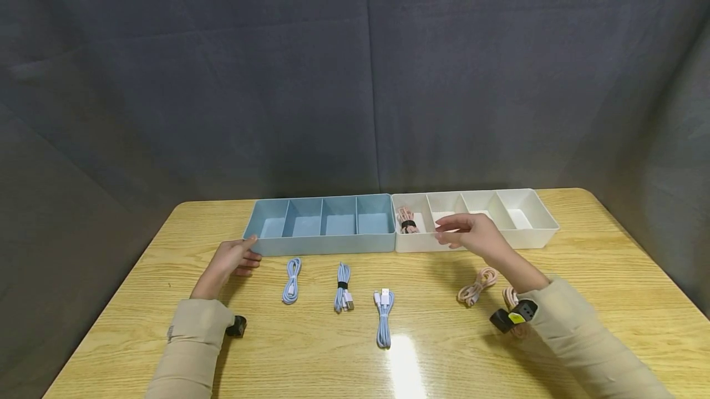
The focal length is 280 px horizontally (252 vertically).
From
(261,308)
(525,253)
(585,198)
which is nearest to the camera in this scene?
(261,308)

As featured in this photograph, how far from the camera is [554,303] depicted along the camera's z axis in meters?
0.320

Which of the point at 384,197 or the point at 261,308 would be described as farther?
the point at 384,197

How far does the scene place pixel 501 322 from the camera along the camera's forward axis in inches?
14.63

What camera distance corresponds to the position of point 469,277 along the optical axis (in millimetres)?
498

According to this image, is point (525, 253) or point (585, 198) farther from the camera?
point (585, 198)

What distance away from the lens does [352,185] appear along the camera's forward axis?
65.6cm

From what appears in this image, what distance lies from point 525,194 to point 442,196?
0.163 metres

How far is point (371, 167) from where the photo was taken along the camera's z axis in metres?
0.617

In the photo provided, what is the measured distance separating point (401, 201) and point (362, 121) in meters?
0.202

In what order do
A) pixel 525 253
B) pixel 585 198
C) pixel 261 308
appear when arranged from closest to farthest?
pixel 261 308, pixel 525 253, pixel 585 198

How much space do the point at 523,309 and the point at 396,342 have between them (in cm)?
18.9

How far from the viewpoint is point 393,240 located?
535 millimetres

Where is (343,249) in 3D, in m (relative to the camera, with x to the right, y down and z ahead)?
(-0.020, 0.108, 0.546)

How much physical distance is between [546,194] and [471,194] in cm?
18.8

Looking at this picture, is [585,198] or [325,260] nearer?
[325,260]

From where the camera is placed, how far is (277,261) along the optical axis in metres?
0.553

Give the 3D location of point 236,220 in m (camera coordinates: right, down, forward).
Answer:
(-0.269, 0.052, 0.643)

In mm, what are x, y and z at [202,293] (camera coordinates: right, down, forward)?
(-221, 153, 409)

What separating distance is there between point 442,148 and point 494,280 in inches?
11.48

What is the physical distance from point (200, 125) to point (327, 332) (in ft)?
1.567

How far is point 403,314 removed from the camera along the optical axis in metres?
0.458

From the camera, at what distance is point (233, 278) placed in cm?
53.1
